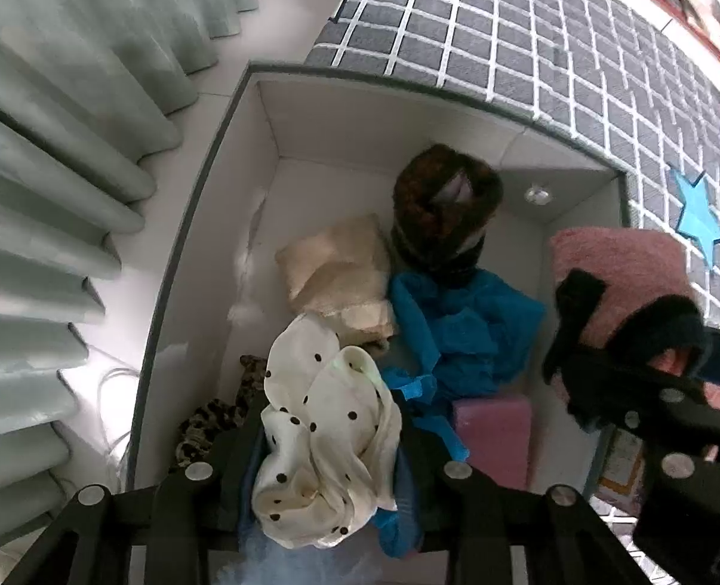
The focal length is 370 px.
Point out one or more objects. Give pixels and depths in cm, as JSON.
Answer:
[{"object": "pink block", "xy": [494, 433], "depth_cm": 17.4}, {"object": "blue cloth", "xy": [461, 332], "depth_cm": 18.5}, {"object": "brown knit hat", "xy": [446, 200], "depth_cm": 17.0}, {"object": "cream cloth", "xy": [335, 273], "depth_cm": 19.2}, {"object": "white storage box", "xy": [215, 236], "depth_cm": 16.3}]

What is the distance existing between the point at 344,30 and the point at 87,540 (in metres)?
0.352

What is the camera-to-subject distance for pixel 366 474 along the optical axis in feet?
0.271

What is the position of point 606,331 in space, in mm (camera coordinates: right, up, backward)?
(74, -11, -92)

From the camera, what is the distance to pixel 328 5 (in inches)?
35.31

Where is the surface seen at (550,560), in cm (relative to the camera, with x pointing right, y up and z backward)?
(3.9, -5.1, -5.0)

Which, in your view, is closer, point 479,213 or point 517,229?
point 479,213

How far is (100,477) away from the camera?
678 millimetres

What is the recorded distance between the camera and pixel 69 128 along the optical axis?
445mm

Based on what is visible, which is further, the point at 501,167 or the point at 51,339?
the point at 51,339

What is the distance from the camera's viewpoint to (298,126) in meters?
0.195

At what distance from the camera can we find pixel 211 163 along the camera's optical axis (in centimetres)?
13.8

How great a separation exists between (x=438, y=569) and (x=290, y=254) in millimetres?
231

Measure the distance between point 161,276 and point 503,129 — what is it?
2.632 feet

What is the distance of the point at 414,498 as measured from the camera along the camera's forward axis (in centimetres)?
7.1

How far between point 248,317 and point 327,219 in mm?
80

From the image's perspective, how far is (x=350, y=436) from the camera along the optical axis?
0.085 metres

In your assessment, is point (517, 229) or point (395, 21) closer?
point (517, 229)
